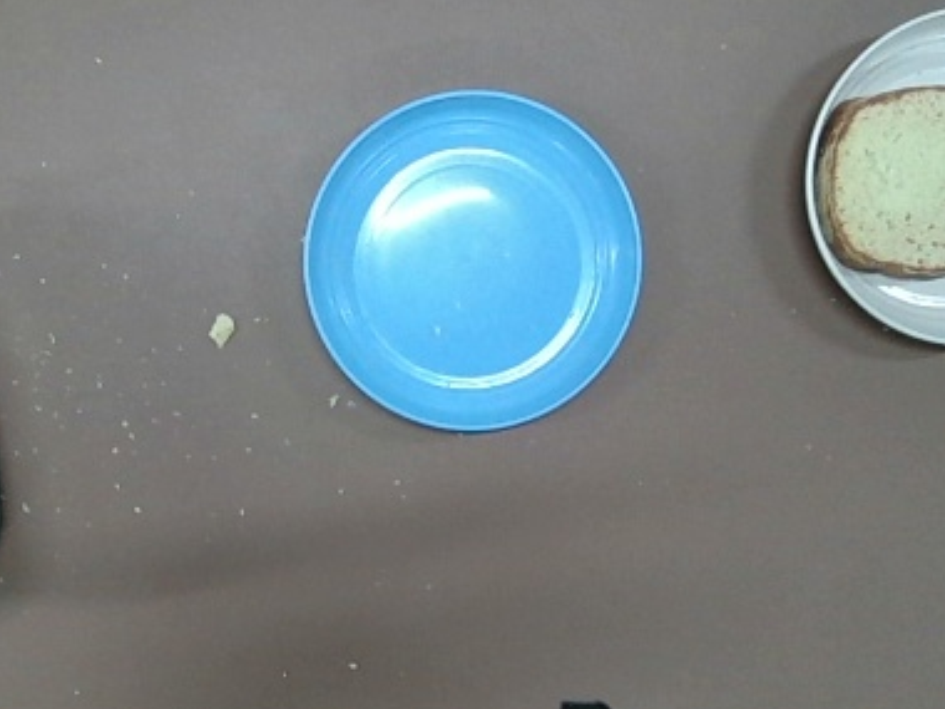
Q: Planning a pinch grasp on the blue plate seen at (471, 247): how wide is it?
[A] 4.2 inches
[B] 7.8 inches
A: [B]
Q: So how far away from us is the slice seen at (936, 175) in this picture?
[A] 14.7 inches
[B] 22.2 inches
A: [B]
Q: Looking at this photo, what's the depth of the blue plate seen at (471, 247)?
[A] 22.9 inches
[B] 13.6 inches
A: [A]
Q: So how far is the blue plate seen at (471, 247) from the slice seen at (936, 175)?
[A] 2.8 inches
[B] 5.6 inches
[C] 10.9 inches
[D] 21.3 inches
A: [C]
